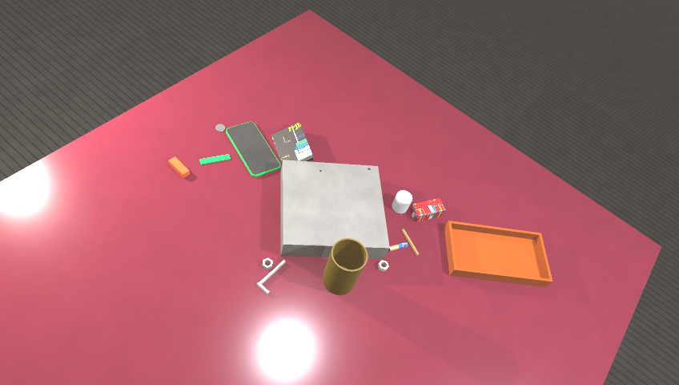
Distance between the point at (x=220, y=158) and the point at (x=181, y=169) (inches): 3.6 in
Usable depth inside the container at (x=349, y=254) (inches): 4.1 in
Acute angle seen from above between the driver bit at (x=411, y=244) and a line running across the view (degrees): 64 deg
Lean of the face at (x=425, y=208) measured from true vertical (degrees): 90 deg
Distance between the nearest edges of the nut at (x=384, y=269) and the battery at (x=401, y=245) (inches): 1.2 in
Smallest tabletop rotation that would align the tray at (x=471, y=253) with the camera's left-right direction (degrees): 2 deg
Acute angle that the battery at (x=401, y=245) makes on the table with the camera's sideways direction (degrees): 22 deg
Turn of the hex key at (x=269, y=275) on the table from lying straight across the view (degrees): 50 deg
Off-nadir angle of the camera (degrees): 37 deg
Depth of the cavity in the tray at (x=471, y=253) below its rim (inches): 0.9 in
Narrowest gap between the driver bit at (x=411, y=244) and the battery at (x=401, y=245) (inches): 0.3 in
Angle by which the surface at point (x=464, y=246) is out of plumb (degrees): 90 deg
